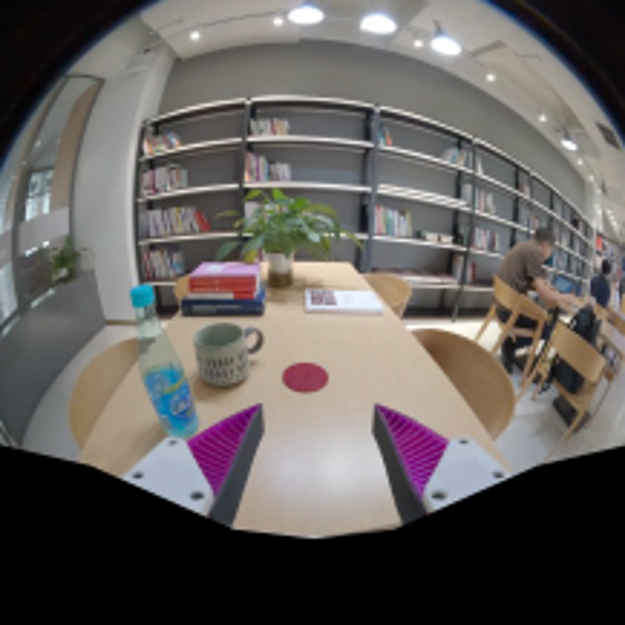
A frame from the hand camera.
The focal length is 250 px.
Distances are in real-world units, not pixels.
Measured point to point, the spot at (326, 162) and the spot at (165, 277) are 188cm apart.
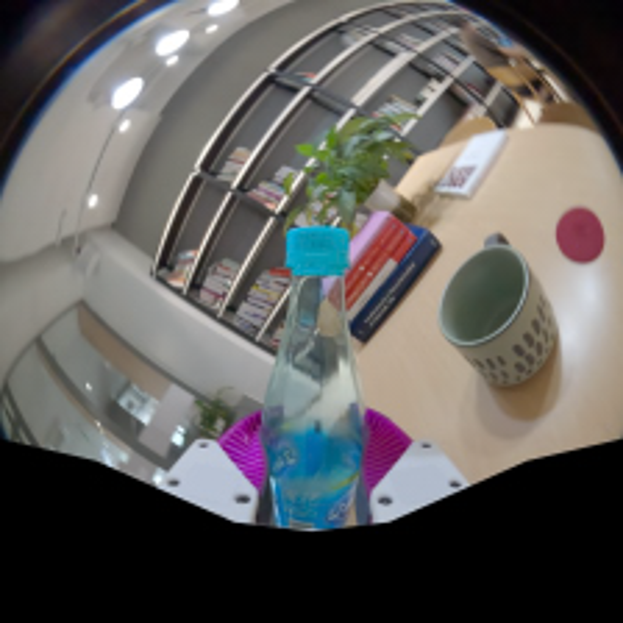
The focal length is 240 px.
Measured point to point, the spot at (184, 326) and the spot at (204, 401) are 83cm apart.
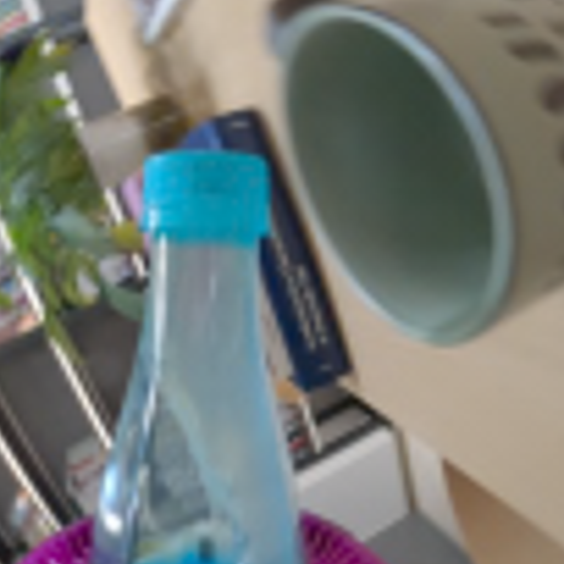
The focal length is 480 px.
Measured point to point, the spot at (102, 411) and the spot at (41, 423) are 34cm apart.
